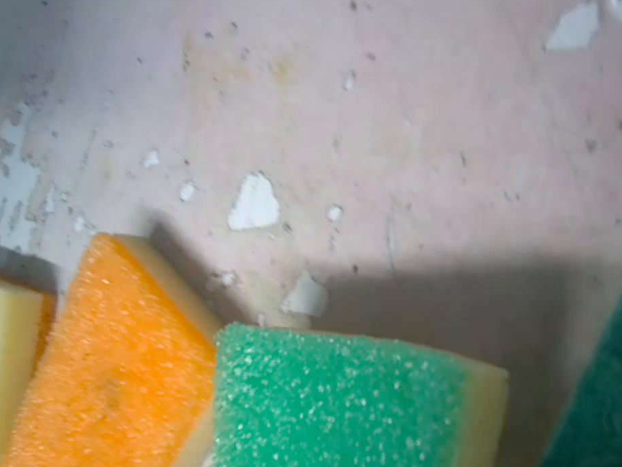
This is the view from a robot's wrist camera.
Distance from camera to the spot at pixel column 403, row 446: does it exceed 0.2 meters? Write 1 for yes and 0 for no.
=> 0
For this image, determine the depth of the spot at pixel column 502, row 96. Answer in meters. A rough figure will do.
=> 0.12
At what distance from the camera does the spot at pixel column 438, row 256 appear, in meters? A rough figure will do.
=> 0.12
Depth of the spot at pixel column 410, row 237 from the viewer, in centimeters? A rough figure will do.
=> 12
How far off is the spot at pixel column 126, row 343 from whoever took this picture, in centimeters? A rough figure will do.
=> 15
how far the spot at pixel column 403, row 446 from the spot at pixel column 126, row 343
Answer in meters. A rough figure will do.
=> 0.11
